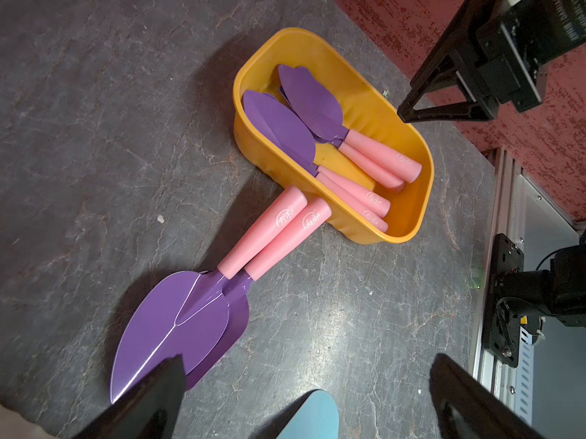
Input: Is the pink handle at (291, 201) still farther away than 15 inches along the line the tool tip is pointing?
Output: No
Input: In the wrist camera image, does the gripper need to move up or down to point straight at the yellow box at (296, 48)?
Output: up
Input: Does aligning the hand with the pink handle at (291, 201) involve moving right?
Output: No
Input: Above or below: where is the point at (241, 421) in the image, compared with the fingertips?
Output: Below
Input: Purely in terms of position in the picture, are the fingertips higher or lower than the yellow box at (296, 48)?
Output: Lower
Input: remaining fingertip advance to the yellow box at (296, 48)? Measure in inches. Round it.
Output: 12
